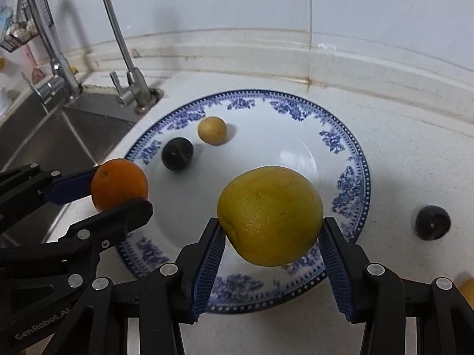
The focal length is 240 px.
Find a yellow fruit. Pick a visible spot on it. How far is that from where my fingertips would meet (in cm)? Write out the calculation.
Where the fingertips would meet: pixel (273, 224), depth ≈ 12.9 cm
Yellow fruit: pixel (269, 209), depth ≈ 9.8 cm
Forward = object depth - fingertip depth = 9.8 - 12.9 = -3.1 cm
Right of the fingertips ≈ -0.2 cm
Down from the fingertips ≈ -1.5 cm
Distance = sqrt(forward^2 + right^2 + down^2) = sqrt((-3.1)^2 + (-0.2)^2 + (-1.5)^2) = 3.4 cm
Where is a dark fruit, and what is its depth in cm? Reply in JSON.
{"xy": [433, 220], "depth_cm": 13.9}
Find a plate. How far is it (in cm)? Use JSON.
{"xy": [271, 127], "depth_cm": 23.7}
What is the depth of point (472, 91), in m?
0.209
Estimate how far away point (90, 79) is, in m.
0.415
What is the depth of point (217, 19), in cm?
28.6
